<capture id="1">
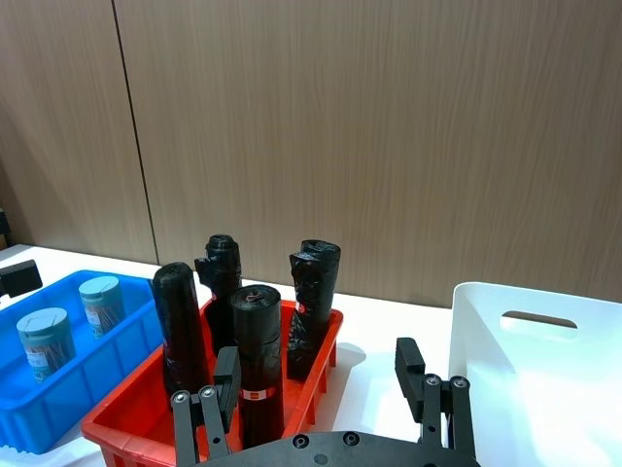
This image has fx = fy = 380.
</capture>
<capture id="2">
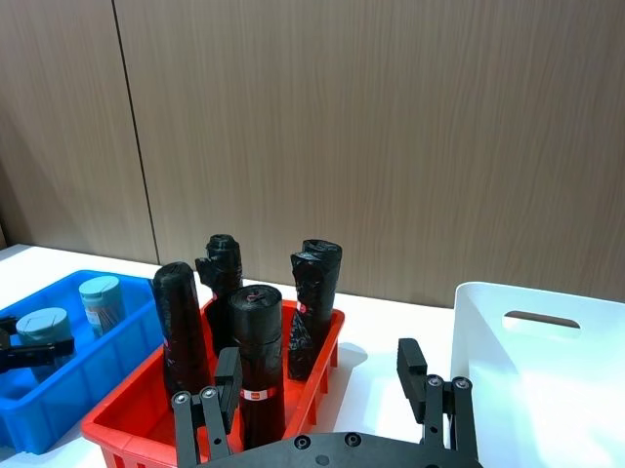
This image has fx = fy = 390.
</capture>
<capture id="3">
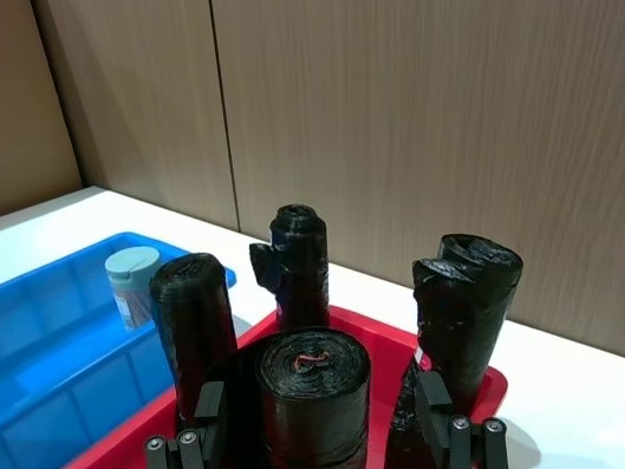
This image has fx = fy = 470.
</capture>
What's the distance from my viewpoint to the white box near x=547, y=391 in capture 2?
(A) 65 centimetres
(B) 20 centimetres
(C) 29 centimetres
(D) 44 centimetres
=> D
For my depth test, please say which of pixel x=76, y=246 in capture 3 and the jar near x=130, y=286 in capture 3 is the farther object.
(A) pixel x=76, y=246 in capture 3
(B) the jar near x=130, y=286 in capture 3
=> A
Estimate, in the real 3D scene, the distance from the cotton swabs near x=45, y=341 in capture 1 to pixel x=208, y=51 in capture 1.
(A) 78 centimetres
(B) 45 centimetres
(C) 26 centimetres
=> B
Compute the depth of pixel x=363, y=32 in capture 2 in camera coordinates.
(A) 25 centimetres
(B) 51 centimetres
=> B
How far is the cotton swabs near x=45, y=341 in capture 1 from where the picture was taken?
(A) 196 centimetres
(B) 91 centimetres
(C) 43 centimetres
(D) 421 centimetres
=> C
